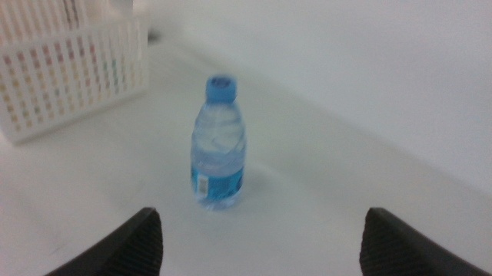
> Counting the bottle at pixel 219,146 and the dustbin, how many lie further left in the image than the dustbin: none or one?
none
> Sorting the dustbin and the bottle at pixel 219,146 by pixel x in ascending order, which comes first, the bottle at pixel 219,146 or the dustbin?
the dustbin
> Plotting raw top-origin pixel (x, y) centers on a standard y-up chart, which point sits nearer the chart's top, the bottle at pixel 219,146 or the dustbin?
the bottle
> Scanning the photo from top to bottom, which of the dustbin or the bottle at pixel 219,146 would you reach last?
the bottle
